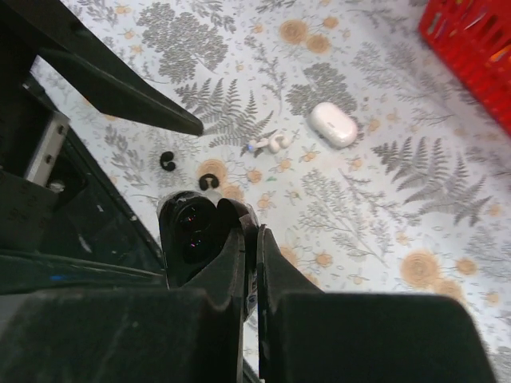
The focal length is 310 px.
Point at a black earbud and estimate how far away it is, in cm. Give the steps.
Pixel: (204, 185)
Edges: (198, 183), (217, 179)
Span in pixels = √((217 − 198)² + (183 − 179)²) = 19 px
Physical span ≈ 2.5 cm
Distance = focal length × physical span / span in pixels = 310 × 2.5 / 19 = 40.8 cm
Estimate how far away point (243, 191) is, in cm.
41.6
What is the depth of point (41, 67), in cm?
47.1
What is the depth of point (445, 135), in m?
0.409
